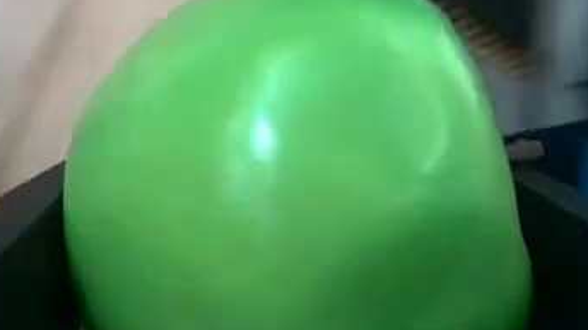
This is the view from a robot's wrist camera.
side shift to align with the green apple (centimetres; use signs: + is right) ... -0.5
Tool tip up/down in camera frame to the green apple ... up
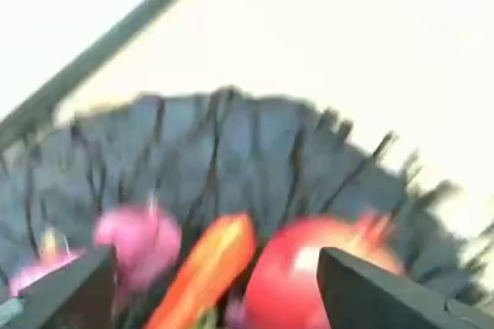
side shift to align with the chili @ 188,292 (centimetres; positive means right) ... -1.1
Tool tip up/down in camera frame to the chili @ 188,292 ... down
